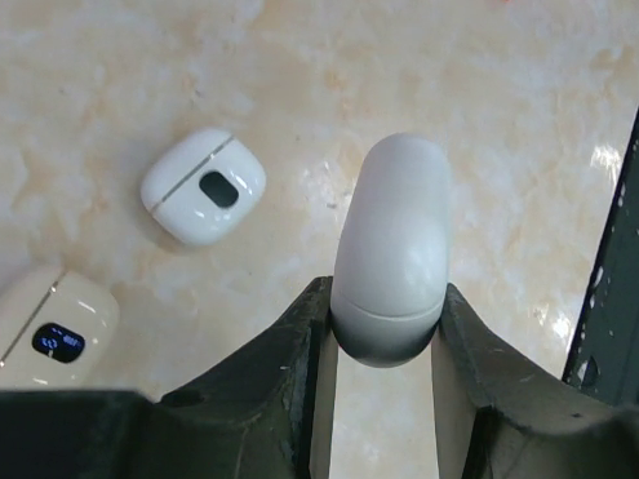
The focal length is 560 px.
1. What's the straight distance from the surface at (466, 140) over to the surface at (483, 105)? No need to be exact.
3 centimetres
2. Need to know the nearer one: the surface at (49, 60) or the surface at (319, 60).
The surface at (49, 60) is closer.
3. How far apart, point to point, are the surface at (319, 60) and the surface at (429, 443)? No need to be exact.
Around 22 centimetres, point to point.
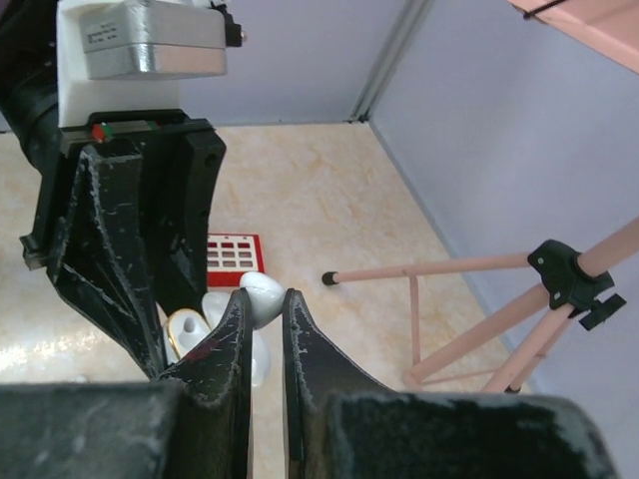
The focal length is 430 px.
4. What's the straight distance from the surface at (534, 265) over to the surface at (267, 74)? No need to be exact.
57 centimetres
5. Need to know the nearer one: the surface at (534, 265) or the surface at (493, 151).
The surface at (534, 265) is closer.
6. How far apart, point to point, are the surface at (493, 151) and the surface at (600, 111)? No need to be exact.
Around 15 centimetres, point to point.
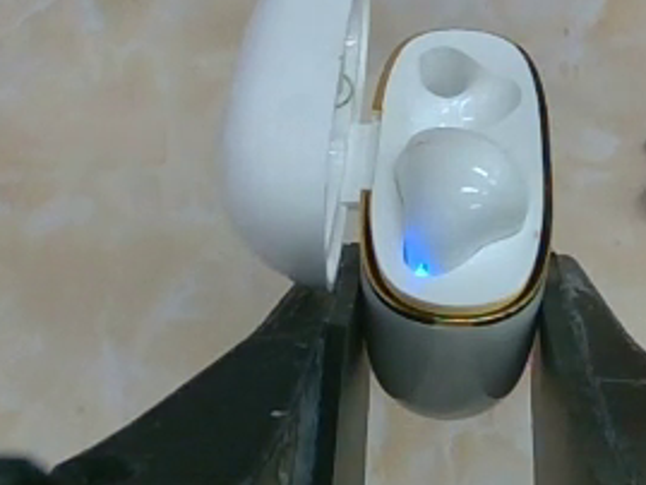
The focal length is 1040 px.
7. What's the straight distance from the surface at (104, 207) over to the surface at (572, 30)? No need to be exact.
18 centimetres
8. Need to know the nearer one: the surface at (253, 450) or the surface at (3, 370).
The surface at (253, 450) is closer.
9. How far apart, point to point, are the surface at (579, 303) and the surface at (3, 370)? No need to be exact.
Around 28 centimetres, point to point.
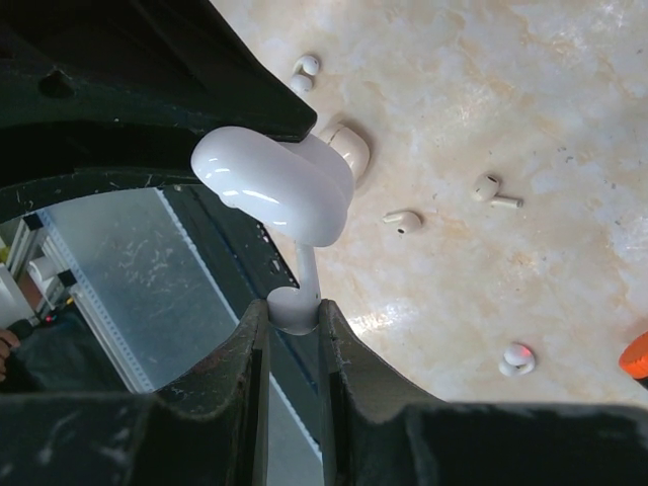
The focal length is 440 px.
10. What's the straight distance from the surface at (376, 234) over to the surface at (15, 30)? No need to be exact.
29 centimetres
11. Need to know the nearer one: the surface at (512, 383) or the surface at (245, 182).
The surface at (245, 182) is closer.
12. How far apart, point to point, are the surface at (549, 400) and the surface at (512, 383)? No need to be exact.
Around 3 centimetres, point to point.
